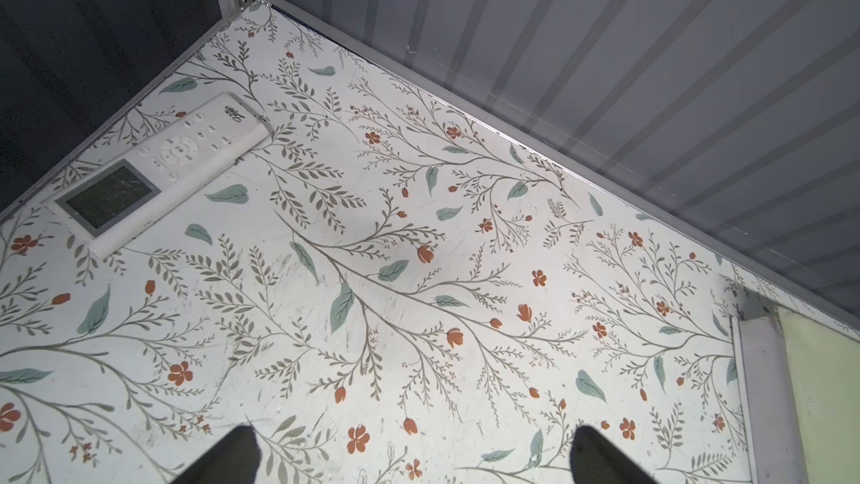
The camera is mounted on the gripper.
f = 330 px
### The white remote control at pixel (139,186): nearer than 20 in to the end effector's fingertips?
yes

